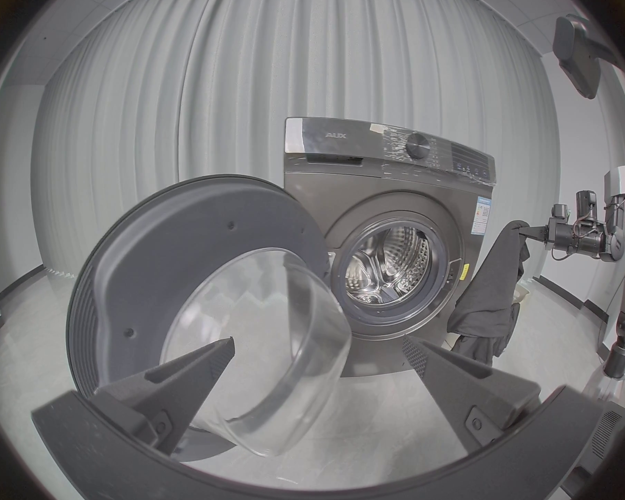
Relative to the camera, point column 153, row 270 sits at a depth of 10.9 cm.
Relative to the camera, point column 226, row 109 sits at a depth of 71.7 cm.
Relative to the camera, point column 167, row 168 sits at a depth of 76.1 cm.
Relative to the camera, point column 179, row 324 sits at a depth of 13.2 cm.
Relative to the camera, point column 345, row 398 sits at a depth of 53.9 cm.
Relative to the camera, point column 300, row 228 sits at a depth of 27.6 cm.
